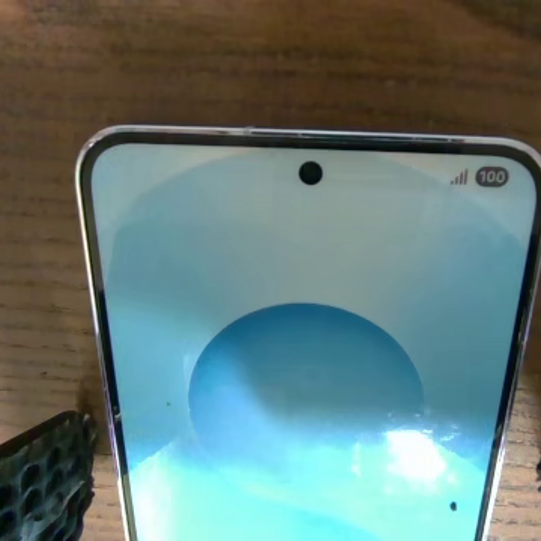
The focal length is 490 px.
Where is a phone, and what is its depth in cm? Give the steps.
Location: (313, 257)
Endpoints: (96, 333), (526, 333)
Size in pixels = 526 - 96 = 430 px
True size ~ 7.7 cm
Distance from the camera = focal length * true size / size in pixels = 490 * 7.7 / 430 = 8.8 cm
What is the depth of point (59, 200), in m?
0.081
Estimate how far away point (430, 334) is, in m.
0.086
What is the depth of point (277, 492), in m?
0.096
